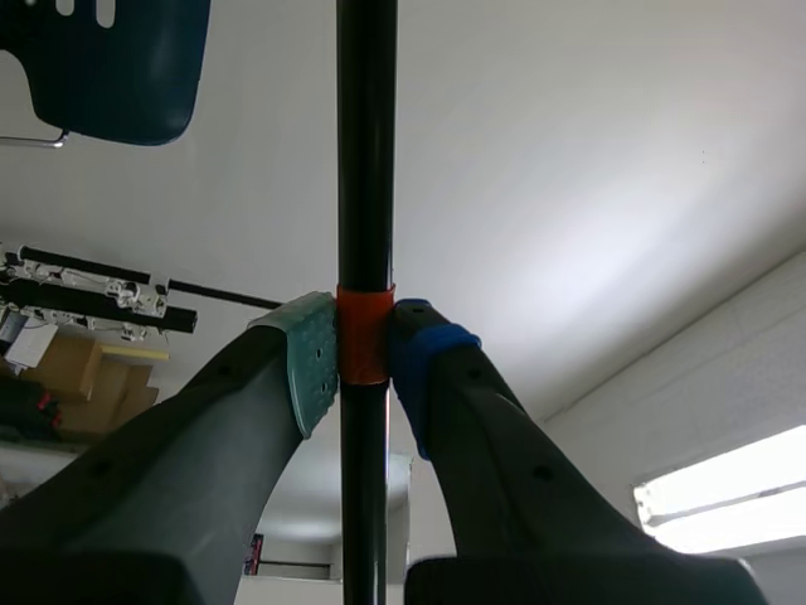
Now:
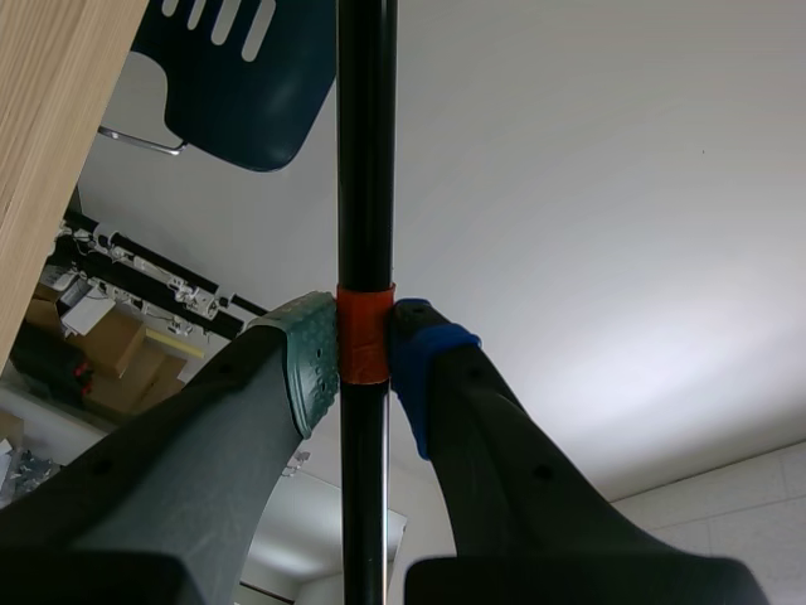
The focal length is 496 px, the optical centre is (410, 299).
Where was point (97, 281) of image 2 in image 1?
[31, 309]
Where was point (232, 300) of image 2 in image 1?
[169, 286]
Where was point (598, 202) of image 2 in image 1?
[511, 99]
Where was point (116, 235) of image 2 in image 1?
[25, 249]
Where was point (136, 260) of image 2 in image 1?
[64, 276]
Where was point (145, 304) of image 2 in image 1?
[90, 319]
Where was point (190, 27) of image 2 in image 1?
[30, 2]
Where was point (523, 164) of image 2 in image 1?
[427, 78]
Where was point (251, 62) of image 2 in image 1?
[111, 27]
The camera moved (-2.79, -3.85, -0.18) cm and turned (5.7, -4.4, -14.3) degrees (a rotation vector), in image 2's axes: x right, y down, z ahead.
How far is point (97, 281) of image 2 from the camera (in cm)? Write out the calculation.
Same point in image 1: (31, 309)
Lens distortion: small
Without the rotation = (31, 309) rotated by (-5.7, 4.4, 14.3) degrees = (91, 272)
Disparity in y = 272 - 281 = -9 px, too small to triangulate
Depth ≈ 178.9 cm
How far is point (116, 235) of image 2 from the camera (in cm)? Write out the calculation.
Same point in image 1: (25, 249)
Lens distortion: too large to triangulate
Depth ≈ 96.4 cm
